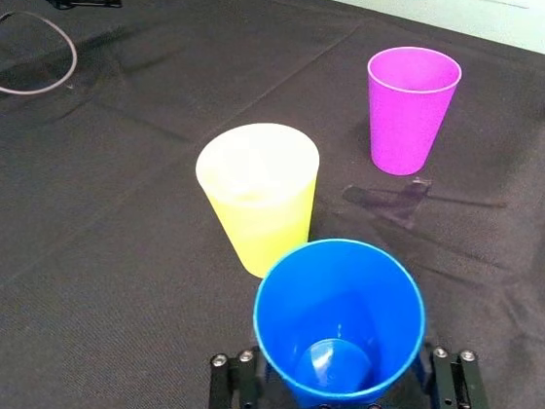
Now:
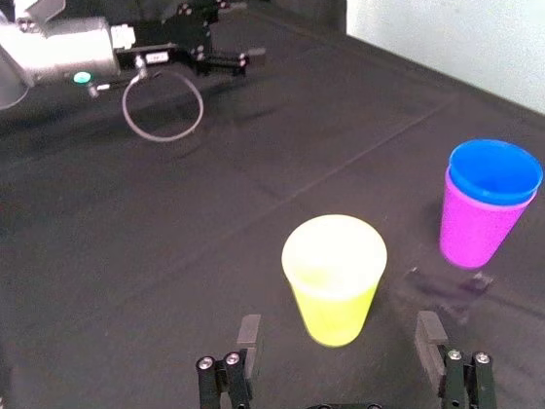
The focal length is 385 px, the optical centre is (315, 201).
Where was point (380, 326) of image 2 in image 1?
hidden
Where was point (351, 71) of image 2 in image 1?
[249, 10]
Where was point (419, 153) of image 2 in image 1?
[335, 77]
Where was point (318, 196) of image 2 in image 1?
hidden
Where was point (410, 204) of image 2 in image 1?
[334, 125]
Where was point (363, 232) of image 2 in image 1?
[288, 135]
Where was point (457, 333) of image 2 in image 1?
[407, 238]
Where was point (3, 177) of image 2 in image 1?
out of view
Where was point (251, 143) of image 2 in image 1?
[146, 92]
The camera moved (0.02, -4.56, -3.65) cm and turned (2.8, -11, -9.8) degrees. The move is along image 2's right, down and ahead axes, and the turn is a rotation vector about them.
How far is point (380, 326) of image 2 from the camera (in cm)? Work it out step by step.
Same point in image 1: hidden, so can't triangulate
Estimated depth ~ 29.1 cm
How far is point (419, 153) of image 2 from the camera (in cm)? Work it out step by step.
Same point in image 1: (335, 77)
Lens distortion: small
Corrected for the turn = (335, 77) rotated by (-2.8, 11, 9.8) degrees = (430, 105)
Shift in y = 105 - 153 = -48 px
Pixels from centre = 105 - 201 = -96 px
Depth = (focal length * move down - pixels from centre * move ahead) / shift = (385 * (-4.56) - (-96) * (-3.65)) / (-48) = (-1755.6 - 350.4) / (-48) = -2106 / (-48) = 43.9 cm
